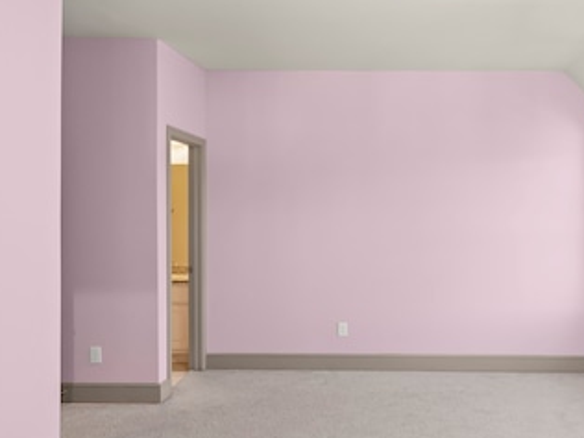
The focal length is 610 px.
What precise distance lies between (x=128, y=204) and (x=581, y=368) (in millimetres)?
3776

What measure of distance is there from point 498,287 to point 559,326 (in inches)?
24.0

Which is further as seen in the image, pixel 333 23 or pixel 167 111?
pixel 167 111

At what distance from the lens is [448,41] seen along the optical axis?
4231mm

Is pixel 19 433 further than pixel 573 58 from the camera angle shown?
No

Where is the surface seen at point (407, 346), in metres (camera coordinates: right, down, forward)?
(0.99, 1.09, 5.10)

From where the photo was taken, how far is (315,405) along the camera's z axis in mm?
4261

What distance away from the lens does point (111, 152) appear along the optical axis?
4585 millimetres

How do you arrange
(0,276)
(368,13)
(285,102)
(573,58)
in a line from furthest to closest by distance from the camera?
1. (285,102)
2. (573,58)
3. (368,13)
4. (0,276)

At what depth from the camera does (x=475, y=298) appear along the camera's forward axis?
16.4ft

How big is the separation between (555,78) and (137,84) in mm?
3295

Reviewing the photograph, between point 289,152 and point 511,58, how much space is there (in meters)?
1.99

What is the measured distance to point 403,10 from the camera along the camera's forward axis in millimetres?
3653

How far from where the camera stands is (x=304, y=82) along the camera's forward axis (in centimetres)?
530

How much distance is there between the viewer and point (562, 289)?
15.9ft

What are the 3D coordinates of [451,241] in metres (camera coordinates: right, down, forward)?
(1.36, 0.19, 5.04)

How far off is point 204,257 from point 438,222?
201cm

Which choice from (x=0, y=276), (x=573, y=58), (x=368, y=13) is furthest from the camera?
(x=573, y=58)

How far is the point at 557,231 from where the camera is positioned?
15.9 ft

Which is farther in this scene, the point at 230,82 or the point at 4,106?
the point at 230,82

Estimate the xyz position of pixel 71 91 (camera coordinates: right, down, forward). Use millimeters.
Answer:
(-1516, -900, 4683)

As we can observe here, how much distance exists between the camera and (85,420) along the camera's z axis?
420 centimetres

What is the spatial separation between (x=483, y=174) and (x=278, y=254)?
1875 mm
